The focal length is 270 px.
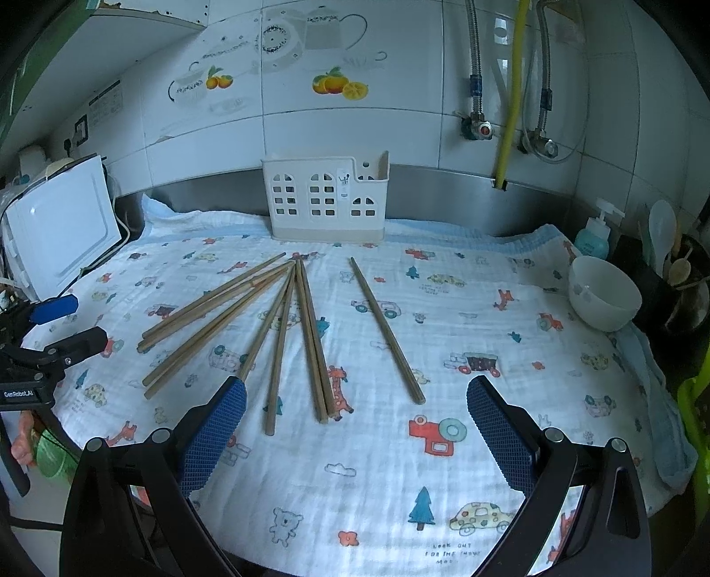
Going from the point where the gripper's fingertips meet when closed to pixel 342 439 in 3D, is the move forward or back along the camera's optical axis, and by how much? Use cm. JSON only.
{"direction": "forward", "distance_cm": 5.6}

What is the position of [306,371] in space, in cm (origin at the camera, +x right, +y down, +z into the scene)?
(-4.3, 6.2, 23.5)

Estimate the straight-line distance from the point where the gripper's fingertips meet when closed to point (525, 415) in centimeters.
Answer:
8.0

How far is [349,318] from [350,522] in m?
0.202

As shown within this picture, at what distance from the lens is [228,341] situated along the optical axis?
26.0cm

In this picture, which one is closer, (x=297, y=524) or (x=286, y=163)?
(x=297, y=524)

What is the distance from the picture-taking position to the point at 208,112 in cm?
39.6

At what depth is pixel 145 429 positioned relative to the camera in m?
0.170

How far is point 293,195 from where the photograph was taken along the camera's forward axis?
39.1 cm

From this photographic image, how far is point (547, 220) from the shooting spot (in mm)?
445

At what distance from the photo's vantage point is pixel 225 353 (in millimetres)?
248

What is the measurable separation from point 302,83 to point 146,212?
450 millimetres

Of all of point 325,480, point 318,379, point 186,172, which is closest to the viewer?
point 325,480

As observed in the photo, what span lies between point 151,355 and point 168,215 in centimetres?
40.5

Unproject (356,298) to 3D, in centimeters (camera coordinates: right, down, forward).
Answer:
(0.3, -0.4, 32.0)

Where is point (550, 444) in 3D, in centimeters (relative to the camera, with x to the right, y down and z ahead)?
(5.6, 4.1, 5.5)

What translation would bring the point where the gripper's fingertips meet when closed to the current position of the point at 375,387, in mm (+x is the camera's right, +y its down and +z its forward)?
(17, 36, 93)

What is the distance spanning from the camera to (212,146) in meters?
0.444

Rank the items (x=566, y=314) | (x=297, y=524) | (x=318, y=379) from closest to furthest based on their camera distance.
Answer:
(x=297, y=524) → (x=318, y=379) → (x=566, y=314)

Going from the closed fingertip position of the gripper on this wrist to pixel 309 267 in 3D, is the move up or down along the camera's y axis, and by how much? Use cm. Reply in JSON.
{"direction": "up", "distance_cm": 8.3}

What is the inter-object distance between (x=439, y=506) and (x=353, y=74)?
1.891ft

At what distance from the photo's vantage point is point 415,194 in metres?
0.461

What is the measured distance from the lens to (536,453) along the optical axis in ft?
0.179

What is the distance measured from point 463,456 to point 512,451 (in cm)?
12.9

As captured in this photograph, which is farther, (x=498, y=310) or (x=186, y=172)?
(x=186, y=172)

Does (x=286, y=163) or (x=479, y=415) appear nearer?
(x=479, y=415)

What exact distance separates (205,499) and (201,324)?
0.199 m
